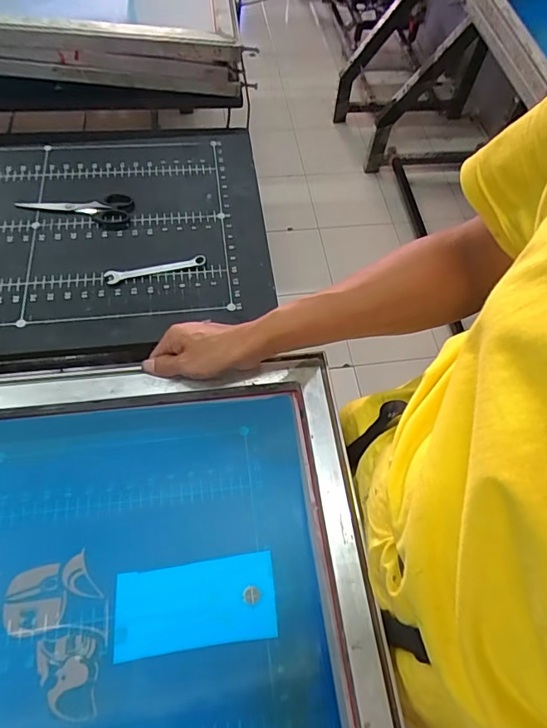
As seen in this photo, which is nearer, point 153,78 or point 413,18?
point 153,78

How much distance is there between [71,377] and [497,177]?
44.2cm

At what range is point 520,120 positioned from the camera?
0.32 metres

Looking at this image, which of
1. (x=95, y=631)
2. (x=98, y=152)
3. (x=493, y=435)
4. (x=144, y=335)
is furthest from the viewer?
(x=98, y=152)

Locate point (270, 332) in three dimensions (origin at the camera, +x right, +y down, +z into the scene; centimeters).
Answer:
(-0.3, -3.3, 46.5)

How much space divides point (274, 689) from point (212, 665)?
56mm

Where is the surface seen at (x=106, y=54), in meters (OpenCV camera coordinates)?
(-0.260, -0.484, 0.719)

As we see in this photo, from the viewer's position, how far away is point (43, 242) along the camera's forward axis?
2.066 ft

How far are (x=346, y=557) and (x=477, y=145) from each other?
8.116 feet

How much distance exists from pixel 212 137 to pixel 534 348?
678mm

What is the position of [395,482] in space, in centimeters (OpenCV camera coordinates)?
(8.6, 8.3, 32.8)

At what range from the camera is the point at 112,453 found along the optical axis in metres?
0.49

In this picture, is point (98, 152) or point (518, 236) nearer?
point (518, 236)

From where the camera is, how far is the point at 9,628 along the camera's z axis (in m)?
0.41

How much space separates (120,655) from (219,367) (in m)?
0.27

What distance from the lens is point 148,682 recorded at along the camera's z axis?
15.81 inches

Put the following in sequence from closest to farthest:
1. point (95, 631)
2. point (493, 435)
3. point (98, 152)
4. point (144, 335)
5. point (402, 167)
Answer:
point (493, 435)
point (95, 631)
point (144, 335)
point (98, 152)
point (402, 167)

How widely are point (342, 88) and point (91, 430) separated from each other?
208.3cm

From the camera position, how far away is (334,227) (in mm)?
1937

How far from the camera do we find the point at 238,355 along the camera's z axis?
1.540 feet

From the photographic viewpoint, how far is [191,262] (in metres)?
0.62

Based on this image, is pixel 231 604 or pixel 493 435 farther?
pixel 231 604

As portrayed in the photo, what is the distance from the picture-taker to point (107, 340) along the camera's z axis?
0.56 m
